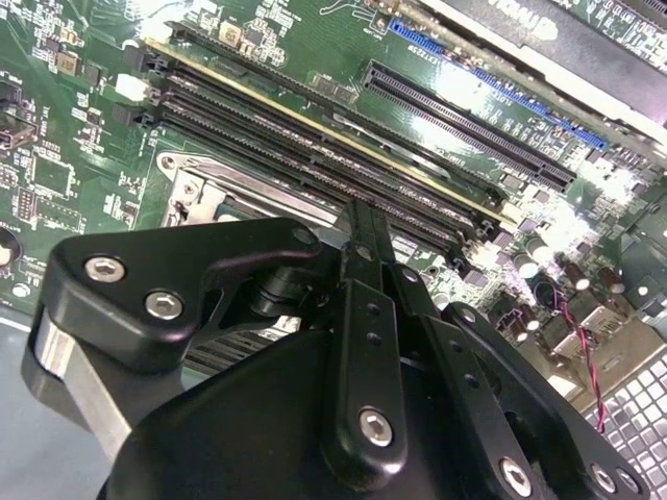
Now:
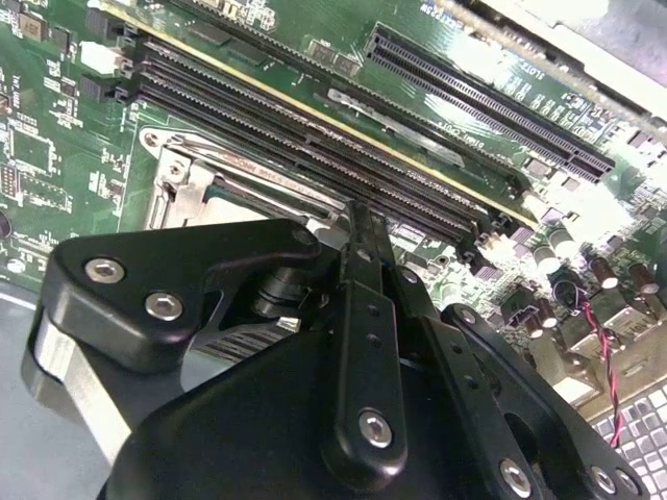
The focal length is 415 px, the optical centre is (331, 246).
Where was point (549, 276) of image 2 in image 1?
[529, 281]
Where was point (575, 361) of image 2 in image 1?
[559, 363]
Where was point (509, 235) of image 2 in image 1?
[492, 240]
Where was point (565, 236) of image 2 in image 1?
[540, 243]
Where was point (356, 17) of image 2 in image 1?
[354, 55]
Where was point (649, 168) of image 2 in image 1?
[605, 180]
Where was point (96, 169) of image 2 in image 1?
[112, 191]
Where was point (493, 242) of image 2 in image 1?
[478, 248]
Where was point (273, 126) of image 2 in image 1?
[281, 148]
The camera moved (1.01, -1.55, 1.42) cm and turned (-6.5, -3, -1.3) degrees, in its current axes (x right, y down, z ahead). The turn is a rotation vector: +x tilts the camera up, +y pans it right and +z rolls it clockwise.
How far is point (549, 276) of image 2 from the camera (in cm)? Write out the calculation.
In image 1: (529, 281)
Lens distortion: small
With the camera's turn undone = (529, 281) rotated by (6.5, 3, 1.3) degrees = (555, 239)
Parallax in y = 239 - 276 = -37 px
Pixels from centre = 239 - 246 = -7 px
Depth = (focal length * move down - pixels from centre * move ahead) / parallax = (415 * (-1.55) - (-7) * 1.42) / (-37) = (-643.25 - (-9.94)) / (-37) = -633.31 / (-37) = 17.1 cm
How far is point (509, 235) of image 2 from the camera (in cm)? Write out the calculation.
In image 1: (492, 240)
Lens distortion: small
With the camera's turn undone = (492, 240) rotated by (6.5, 3, 1.3) degrees = (520, 196)
Parallax in y = 196 - 235 = -39 px
Pixels from centre = 196 - 246 = -50 px
Depth = (focal length * move down - pixels from centre * move ahead) / parallax = (415 * (-1.55) - (-50) * 1.42) / (-39) = (-643.25 - (-71)) / (-39) = -572.25 / (-39) = 14.7 cm
